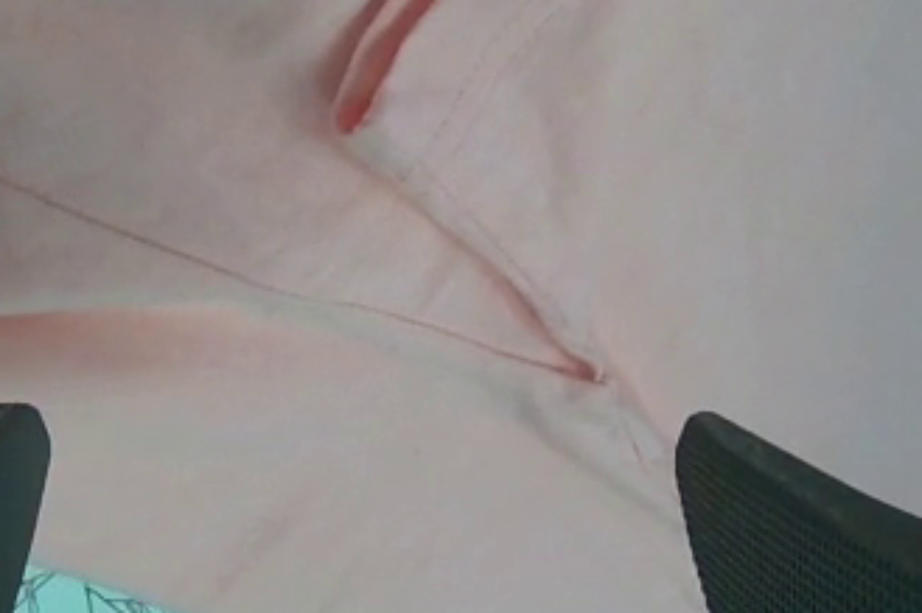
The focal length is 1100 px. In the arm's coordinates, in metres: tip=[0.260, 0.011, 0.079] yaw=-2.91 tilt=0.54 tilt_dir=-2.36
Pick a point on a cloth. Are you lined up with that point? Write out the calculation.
Cloth: at (368, 62)
Spot straight below the gripper: (194, 219)
Gap right in the image ≈ 0.033 m
Gap up in the image ≈ 0.024 m
Image right, in the arm's axes = (cos(yaw), sin(yaw)) = (cos(-2.91), sin(-2.91)) = (-0.973, -0.230)
Image up, in the arm's axes = (-sin(yaw), cos(yaw)) = (0.230, -0.973)
Move = gap right × image right + gap up × image up = 0.033 × (-0.973, -0.230) + 0.024 × (0.230, -0.973) = (-0.027, -0.031) m
New position = tip + move = (0.260, 0.011) + (-0.027, -0.031) = (0.233, -0.020) m
Distance to move = √((-0.027)² + (-0.031)²) = 0.041 m
Lined up (within 0.02 m)? 0.041 ≥ 0.02, so no
